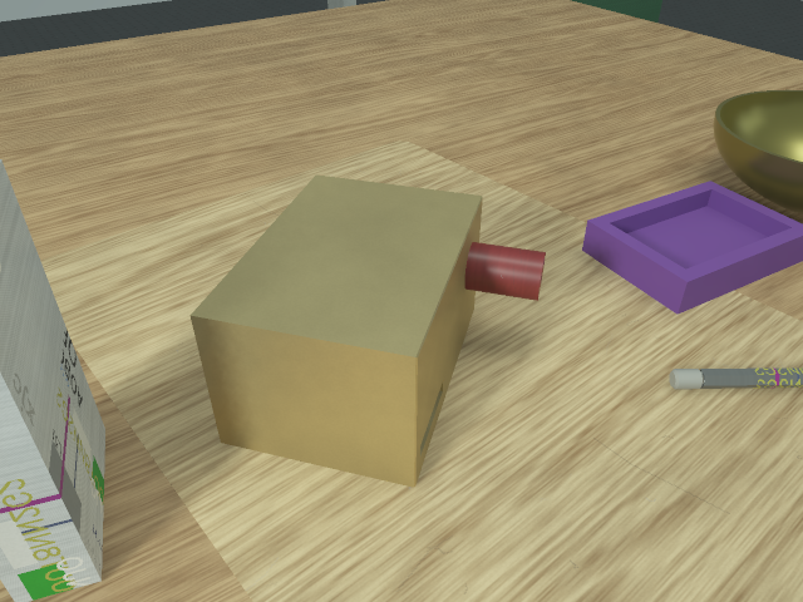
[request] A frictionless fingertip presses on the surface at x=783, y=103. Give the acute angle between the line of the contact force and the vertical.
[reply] 77 deg.
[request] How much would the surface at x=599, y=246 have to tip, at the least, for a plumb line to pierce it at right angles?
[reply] 90 deg.
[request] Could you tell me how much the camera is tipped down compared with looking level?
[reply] 36 deg.
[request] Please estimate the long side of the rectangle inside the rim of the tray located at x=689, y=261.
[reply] 7.8 centimetres.
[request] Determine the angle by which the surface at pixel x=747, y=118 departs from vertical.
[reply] 27 deg.
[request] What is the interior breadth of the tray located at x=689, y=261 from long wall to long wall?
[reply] 5.0 centimetres.
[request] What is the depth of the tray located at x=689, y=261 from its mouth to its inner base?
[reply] 1.1 centimetres.
